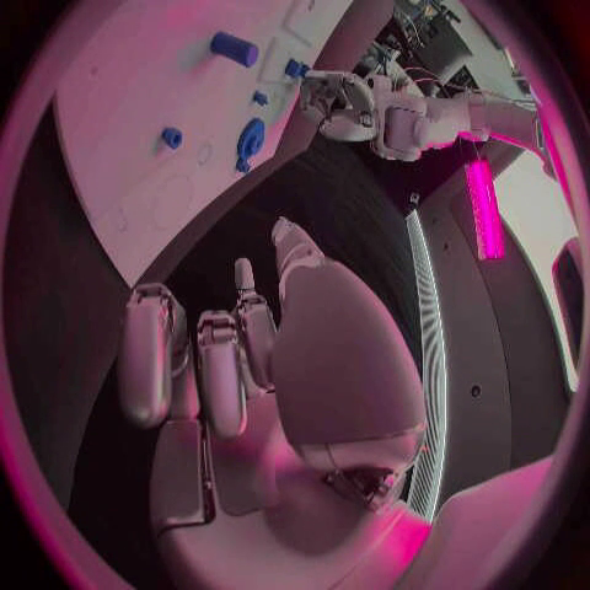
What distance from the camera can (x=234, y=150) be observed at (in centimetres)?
21.9

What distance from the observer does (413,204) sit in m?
2.159

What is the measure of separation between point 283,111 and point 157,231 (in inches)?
11.68

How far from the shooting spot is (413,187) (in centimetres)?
206.8

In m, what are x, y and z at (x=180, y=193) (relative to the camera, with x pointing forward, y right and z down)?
(0.169, -0.139, -0.102)

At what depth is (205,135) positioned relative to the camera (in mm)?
145

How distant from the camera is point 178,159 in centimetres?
13.2

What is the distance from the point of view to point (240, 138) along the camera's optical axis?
0.208 metres

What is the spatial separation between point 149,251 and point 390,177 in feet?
9.763

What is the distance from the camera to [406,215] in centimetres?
224.8

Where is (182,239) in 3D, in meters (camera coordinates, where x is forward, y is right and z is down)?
(0.248, -0.186, -0.077)

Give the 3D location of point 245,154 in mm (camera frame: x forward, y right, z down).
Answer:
(233, -74, -187)

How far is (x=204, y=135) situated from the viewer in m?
0.144

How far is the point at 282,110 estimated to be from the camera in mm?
250
